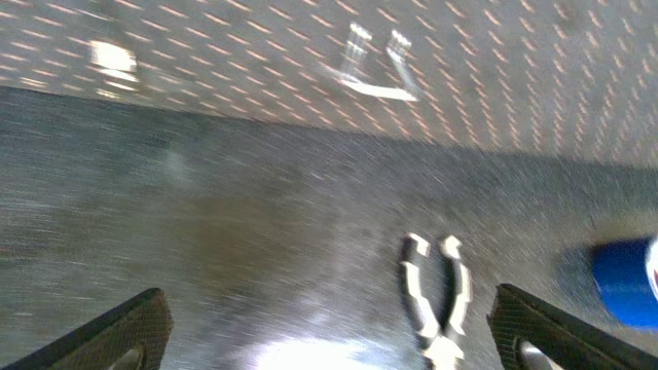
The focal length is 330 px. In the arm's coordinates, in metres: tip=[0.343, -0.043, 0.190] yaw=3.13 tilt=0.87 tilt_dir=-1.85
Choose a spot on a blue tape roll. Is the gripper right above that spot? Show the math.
Blue tape roll: pixel (627, 257)
Going straight down, the gripper lands at: (266, 307)
Error right in the picture ≈ 0.333 m
Error up in the picture ≈ 0.058 m
Picture right, in the arm's axes = (cos(yaw), sin(yaw)) = (cos(3.13), sin(3.13)) = (-1.000, 0.012)
Picture up, in the arm's axes = (-sin(yaw), cos(yaw)) = (-0.012, -1.000)
Move = error right × picture right + error up × picture up = 0.333 × (-1.000, 0.012) + 0.058 × (-0.012, -1.000) = (-0.334, -0.054) m
New position = tip + move = (0.343, -0.043) + (-0.334, -0.054) = (0.009, -0.097) m
Distance to move = √((-0.334)² + (-0.054)²) = 0.338 m
Lined up (within 0.02 m)? 0.338 ≥ 0.02, so no
